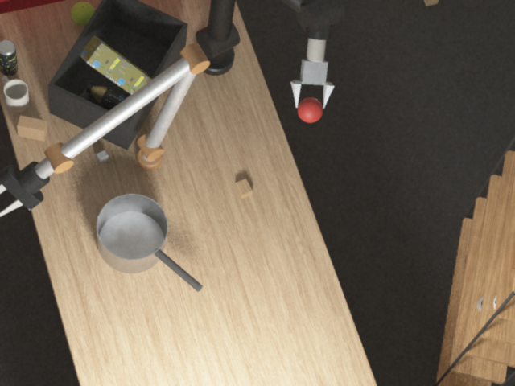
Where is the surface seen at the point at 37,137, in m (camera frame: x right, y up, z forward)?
(-0.645, 0.164, 3.861)

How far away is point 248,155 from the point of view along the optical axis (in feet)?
12.910

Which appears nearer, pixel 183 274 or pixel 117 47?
pixel 183 274

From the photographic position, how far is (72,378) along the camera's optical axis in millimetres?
4234

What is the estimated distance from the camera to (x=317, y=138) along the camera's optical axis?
15.396 ft

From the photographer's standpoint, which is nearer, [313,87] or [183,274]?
[183,274]

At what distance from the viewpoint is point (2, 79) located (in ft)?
12.784

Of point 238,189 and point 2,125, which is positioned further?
point 2,125

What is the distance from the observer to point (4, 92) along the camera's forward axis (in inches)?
151.35

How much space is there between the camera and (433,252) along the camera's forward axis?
179.54 inches

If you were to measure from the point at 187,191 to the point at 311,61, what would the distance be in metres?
0.577

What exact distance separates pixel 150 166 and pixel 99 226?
249 millimetres

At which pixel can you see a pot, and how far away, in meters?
[135, 236], 3.783 meters

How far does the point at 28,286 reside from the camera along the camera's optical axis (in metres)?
4.344

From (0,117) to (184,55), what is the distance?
134.1 cm

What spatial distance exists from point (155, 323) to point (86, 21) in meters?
0.977

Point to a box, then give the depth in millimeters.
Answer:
(114, 66), 3739 millimeters

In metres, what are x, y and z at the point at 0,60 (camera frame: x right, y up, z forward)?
(-0.758, 0.390, 3.882)

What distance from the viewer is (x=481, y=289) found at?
4.114 metres
